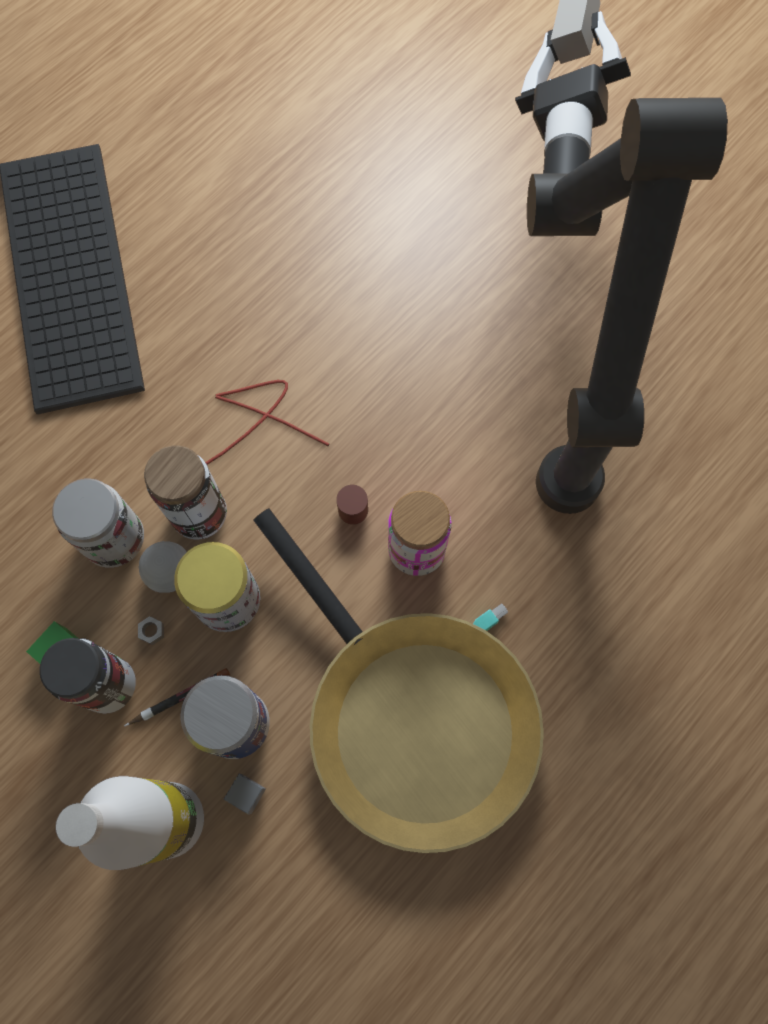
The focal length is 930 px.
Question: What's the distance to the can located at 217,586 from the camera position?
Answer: about 93.7 centimetres

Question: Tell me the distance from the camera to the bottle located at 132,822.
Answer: about 76.0 centimetres

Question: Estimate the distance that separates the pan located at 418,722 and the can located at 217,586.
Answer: about 26.1 centimetres

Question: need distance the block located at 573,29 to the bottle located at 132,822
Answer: about 89.3 centimetres

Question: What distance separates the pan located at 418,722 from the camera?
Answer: about 100.0 centimetres

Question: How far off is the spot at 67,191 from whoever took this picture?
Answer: about 118.8 centimetres

